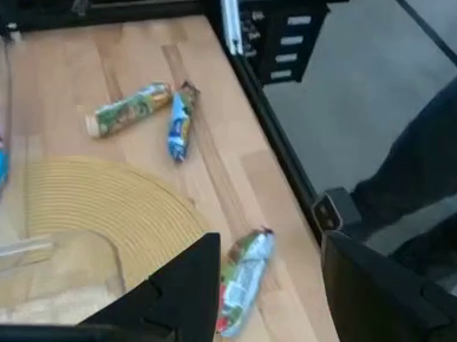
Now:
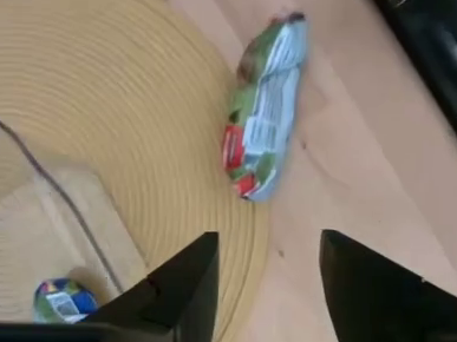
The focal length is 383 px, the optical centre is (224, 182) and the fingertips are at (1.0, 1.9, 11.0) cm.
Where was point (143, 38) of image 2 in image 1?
[174, 220]
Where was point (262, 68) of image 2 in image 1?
[243, 255]
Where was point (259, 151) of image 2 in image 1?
[232, 304]
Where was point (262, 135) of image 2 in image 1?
[236, 294]
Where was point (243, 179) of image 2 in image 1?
[219, 319]
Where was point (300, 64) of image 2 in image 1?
[266, 259]
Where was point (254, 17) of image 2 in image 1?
[243, 226]
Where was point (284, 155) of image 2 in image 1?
[247, 311]
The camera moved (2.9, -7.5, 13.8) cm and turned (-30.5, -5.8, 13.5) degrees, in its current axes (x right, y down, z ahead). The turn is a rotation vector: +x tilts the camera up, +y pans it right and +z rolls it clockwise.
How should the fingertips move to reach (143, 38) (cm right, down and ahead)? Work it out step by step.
Match in image 1: (174, 220)
Lens distortion: small
Without the rotation = (174, 220) rotated by (30.5, 5.8, -13.5) degrees = (196, 15)
Disparity in x = 196 - 143 = 53 px
Pixels from centre = 196 - 224 = -28 px
Depth = (focal length · move right - pixels from centre · move ahead) / disparity = (383 · 2.9 - (-28) · 13.8) / 53 = (1110.7 - (-386.4)) / 53 = 1497.1 / 53 = 28.2 cm
Right of the camera = (x - centre x) · depth / focal length = (143 - 224) · 28.2 / 383 = -6.0 cm
Down from the camera = (y - centre y) · depth / focal length = (38 - 182) · 28.2 / 383 = -10.6 cm
From the fingertips = (right, down, depth) - fingertips = (-6.0, -10.6, 28.2) - (1.0, 1.9, 11.0) = (-7.0, -12.5, 17.2) cm
Between the fingers? no
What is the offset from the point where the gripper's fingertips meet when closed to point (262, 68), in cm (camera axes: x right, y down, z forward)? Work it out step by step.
Match in image 1: (243, 255)
Lens distortion: small
Without the rotation = (243, 255) rotated by (30.5, 5.8, -13.5) degrees = (277, 34)
Disparity in y = 34 - 68 = -34 px
Pixels from centre = 34 - 182 = -148 px
Depth = (focal length · move down - pixels from centre · move ahead) / disparity = (383 · (-7.5) - (-148) · 13.8) / (-34) = (-2872.5 - (-2042.4)) / (-34) = -830.1 / (-34) = 24.4 cm
Right of the camera = (x - centre x) · depth / focal length = (262 - 224) · 24.4 / 383 = 2.4 cm
Down from the camera = (y - centre y) · depth / focal length = (68 - 182) · 24.4 / 383 = -7.3 cm
From the fingertips = (right, down, depth) - fingertips = (2.4, -7.3, 24.4) - (1.0, 1.9, 11.0) = (1.4, -9.2, 13.4) cm
Between the fingers? no
